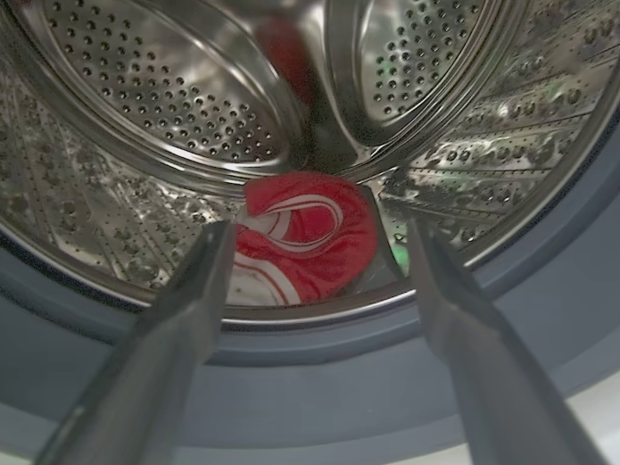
(1) How far does the camera sit from the perforated steel drum located at (144, 92)? Use inches.
Solution: 19.0
(2) ok so the surface at (220, 146) and the surface at (11, 250), which one is further away from the camera in this shot
Solution: surface at (220, 146)
(3) Now find how far the surface at (11, 250) is from the perforated steel drum located at (144, 92). Use inches.
Solution: 12.4
(4) Tell me the distance between the camera and the surface at (184, 189). Use inches.
Solution: 20.0
(5) quick q: the surface at (103, 163) farther from cam than the surface at (351, 318)?
Solution: Yes.
(6) Compute the norm of the vector from the surface at (220, 146) to the surface at (184, 189). Use inches.
Solution: 2.7
(7) Length of the straight line joining the surface at (111, 26) and the surface at (103, 163)? Use inches.
Solution: 5.6
